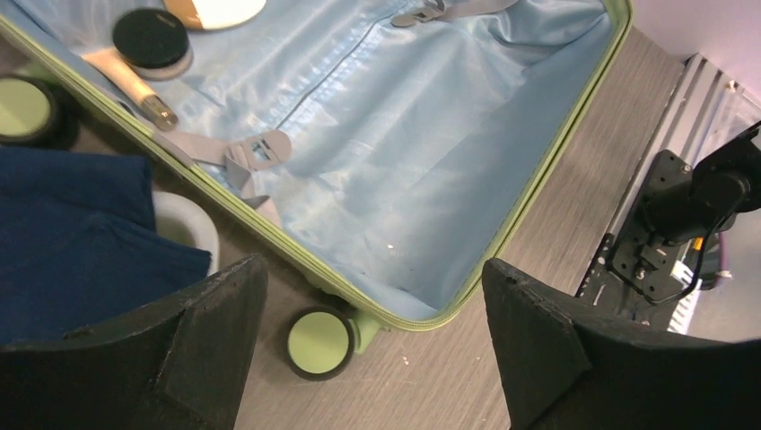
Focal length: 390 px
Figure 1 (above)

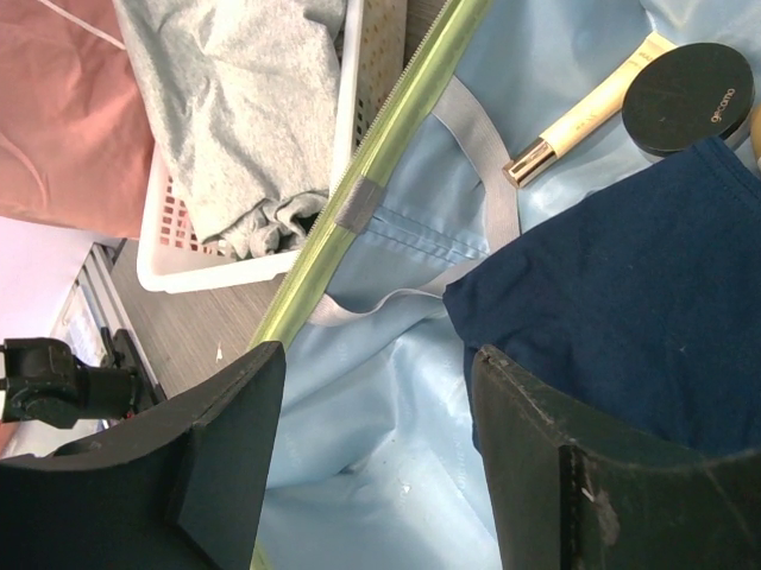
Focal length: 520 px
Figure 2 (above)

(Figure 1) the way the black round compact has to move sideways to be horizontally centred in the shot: right.
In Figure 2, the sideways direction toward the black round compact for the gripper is right.
